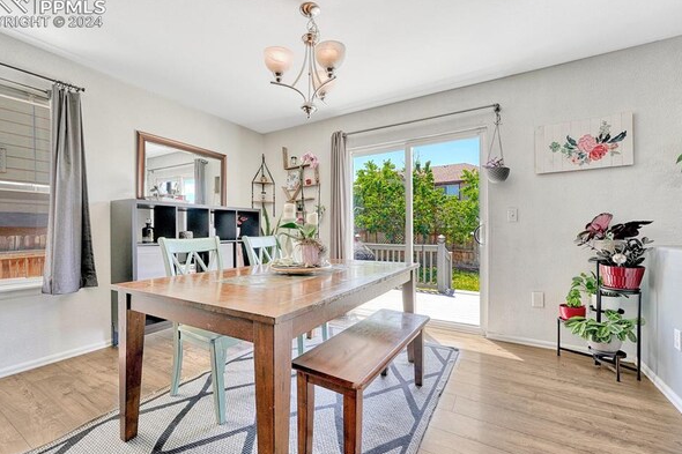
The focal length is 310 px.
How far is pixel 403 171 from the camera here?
356cm

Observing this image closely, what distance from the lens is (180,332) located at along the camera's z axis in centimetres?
173

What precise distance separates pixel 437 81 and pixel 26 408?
3923 mm

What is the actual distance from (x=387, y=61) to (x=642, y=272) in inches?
94.9

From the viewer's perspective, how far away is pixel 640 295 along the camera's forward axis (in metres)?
2.20

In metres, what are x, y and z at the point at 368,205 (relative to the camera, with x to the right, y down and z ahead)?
(0.33, -0.27, 3.83)

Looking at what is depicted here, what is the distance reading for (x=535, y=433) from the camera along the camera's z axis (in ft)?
5.17

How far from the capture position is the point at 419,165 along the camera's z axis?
349 centimetres

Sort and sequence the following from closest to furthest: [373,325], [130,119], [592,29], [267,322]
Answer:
[267,322] → [373,325] → [592,29] → [130,119]

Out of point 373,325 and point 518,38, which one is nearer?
point 373,325

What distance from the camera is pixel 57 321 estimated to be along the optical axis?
2.40 metres

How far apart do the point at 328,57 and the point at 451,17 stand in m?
1.04

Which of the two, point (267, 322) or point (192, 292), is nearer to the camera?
point (267, 322)

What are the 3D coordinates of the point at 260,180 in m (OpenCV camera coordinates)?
(-1.15, -0.66, 4.38)

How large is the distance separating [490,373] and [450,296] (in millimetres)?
1282

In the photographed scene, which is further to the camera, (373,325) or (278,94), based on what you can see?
(278,94)

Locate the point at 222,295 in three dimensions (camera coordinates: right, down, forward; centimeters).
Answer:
(-48, 28, 122)

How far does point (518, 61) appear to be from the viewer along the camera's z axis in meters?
2.69

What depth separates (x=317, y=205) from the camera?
13.1 feet

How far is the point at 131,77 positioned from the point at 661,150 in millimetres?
4449

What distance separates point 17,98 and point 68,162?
21.6 inches

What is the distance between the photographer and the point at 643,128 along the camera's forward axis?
2451mm

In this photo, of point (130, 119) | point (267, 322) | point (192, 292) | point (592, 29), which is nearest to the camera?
point (267, 322)
